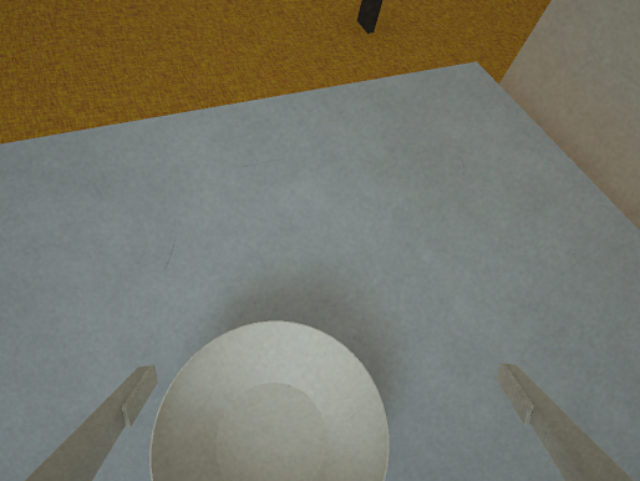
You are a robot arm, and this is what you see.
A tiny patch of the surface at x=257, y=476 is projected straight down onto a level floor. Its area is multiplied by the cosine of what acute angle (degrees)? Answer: 0
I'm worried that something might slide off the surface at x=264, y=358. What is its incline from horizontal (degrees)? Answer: 39
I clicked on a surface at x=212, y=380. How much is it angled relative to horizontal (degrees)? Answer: 42
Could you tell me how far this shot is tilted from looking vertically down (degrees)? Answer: 34
